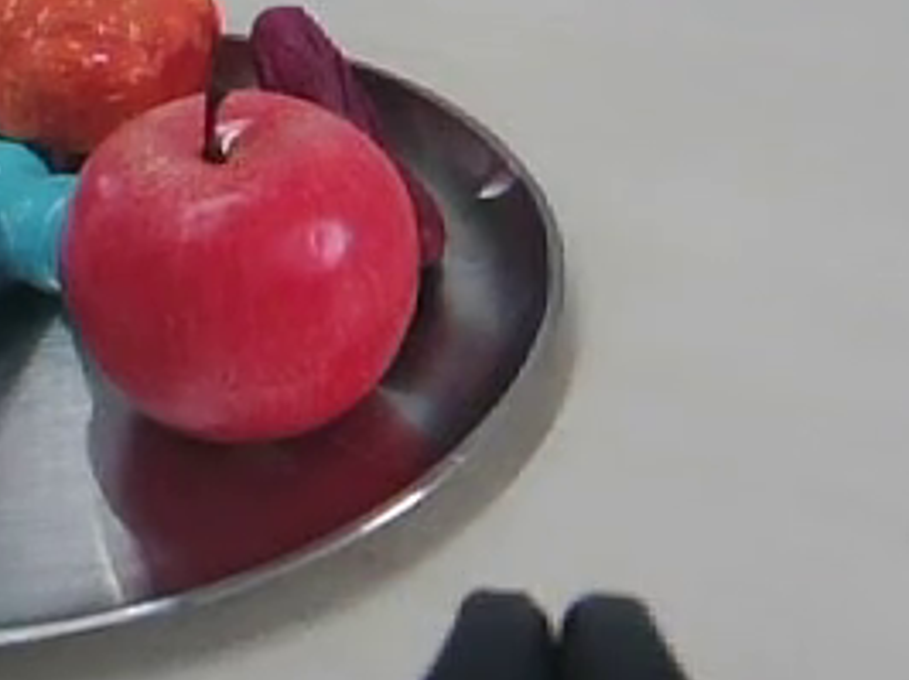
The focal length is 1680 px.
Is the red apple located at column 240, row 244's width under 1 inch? No
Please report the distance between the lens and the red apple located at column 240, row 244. 14.4 inches
